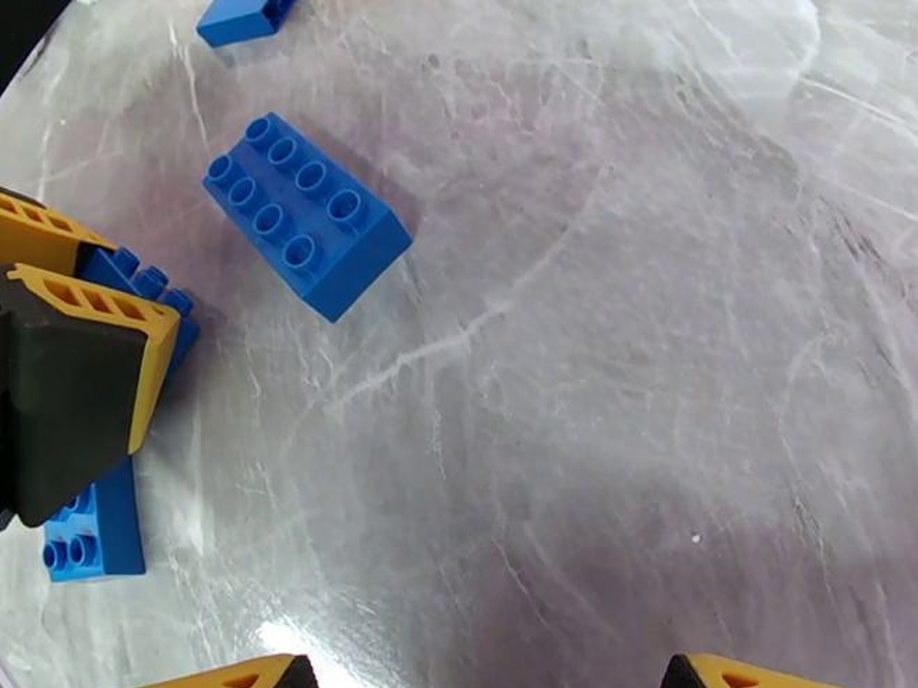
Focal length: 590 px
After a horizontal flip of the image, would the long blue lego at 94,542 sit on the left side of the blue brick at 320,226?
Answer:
no
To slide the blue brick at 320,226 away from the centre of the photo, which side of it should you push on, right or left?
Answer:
right
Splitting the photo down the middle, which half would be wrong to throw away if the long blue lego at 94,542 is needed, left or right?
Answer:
left
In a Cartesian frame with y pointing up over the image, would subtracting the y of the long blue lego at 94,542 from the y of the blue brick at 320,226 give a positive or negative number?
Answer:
positive
